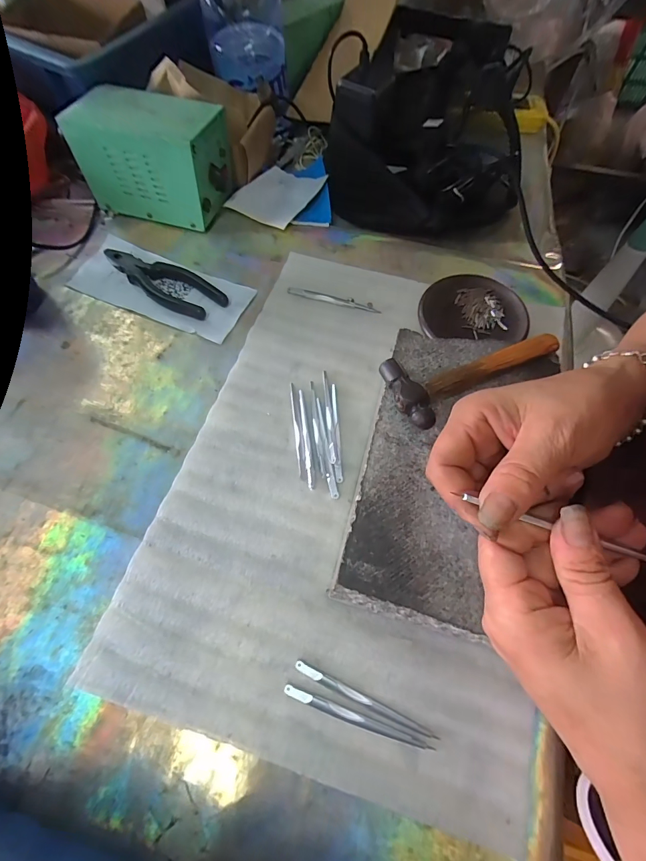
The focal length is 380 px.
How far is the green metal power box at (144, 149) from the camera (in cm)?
46.2
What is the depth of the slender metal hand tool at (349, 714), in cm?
26.5
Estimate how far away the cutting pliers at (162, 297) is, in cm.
43.8
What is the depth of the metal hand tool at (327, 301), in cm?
43.1
